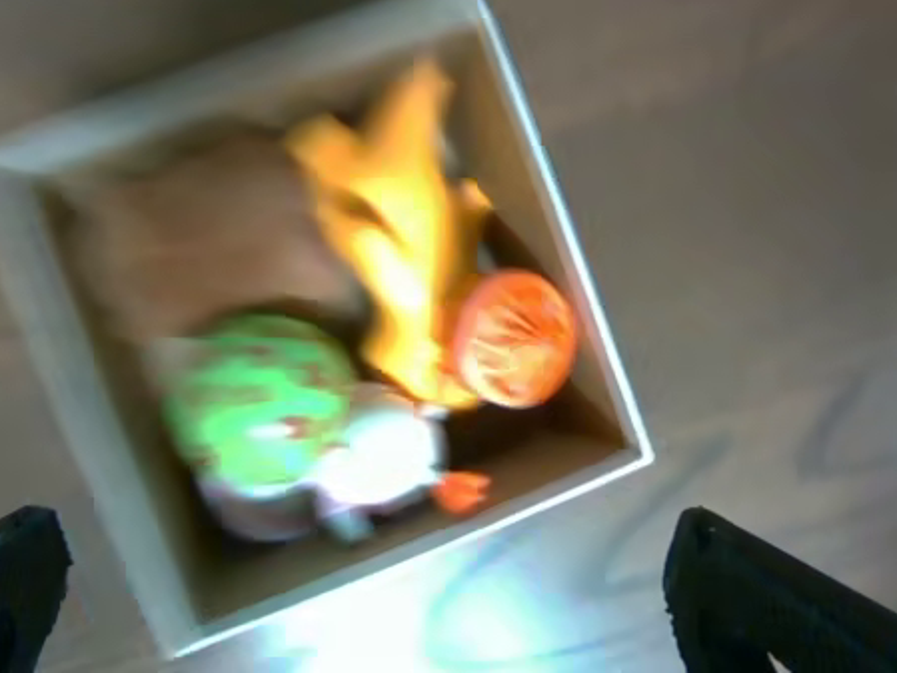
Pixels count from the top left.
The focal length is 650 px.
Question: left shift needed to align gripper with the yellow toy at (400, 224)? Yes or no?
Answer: no

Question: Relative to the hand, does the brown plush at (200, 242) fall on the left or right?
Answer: left

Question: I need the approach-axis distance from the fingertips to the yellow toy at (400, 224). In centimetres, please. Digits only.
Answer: 18.4

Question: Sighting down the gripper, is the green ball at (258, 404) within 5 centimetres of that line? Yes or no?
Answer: no

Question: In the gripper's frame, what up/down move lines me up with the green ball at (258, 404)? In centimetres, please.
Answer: 5.7 down

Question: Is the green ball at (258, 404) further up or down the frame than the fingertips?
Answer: up

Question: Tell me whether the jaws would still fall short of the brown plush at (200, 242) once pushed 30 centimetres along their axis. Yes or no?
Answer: no

